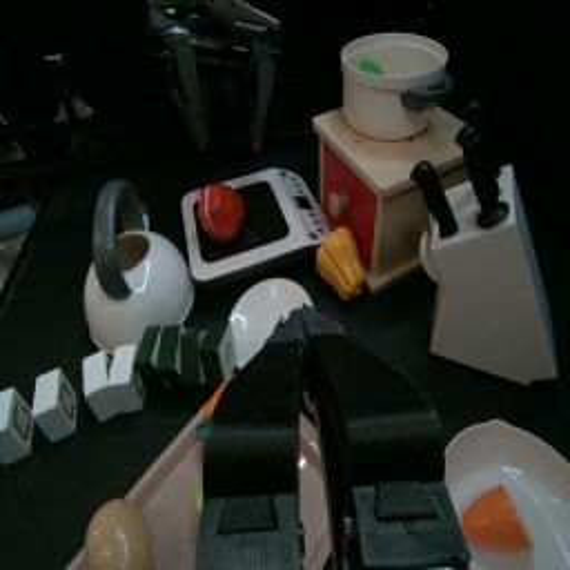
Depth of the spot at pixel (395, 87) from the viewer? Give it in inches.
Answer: Roughly 14.3 in.
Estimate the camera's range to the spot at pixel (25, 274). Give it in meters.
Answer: Roughly 0.477 m.
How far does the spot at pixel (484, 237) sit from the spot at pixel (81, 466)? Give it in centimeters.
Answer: Roughly 38.1 cm.
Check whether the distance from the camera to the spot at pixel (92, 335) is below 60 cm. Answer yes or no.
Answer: Yes.
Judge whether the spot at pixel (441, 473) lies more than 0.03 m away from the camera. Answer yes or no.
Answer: Yes.
